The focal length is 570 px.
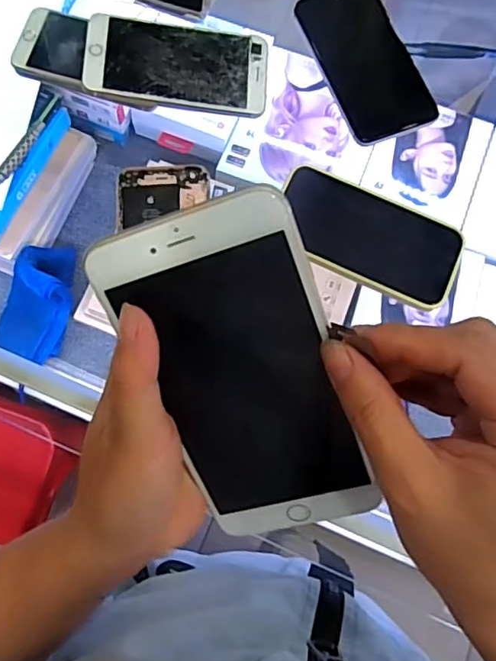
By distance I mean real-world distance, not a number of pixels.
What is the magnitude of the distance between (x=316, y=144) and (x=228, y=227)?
58.8 centimetres

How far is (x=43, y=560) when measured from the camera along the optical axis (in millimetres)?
230

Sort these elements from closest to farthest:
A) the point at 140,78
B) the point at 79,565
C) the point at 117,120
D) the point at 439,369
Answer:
the point at 439,369 → the point at 79,565 → the point at 140,78 → the point at 117,120

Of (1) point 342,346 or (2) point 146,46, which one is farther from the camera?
(2) point 146,46

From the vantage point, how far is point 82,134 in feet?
2.359

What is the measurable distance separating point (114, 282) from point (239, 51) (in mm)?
359

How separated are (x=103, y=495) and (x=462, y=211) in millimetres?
660

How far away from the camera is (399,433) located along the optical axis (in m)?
0.198

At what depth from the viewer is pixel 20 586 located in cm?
23.0

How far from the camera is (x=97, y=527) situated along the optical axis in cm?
21.9

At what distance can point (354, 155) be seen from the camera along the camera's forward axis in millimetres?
736

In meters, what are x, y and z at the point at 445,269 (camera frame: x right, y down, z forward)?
(0.153, -0.050, 0.462)

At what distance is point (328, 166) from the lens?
0.735m

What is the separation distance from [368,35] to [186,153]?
30.5cm

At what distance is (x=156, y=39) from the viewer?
1.532 ft

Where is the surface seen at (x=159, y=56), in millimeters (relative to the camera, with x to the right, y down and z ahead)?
(-75, -233, 465)

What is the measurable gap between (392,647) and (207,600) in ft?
0.336

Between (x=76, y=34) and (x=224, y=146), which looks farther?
(x=224, y=146)

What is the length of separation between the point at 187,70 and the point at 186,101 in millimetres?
26

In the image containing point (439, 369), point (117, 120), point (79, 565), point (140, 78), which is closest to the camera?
point (439, 369)

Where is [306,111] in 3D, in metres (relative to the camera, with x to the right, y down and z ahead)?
(0.075, -0.288, 0.743)

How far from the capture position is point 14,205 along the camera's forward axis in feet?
2.188

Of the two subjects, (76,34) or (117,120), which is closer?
(76,34)
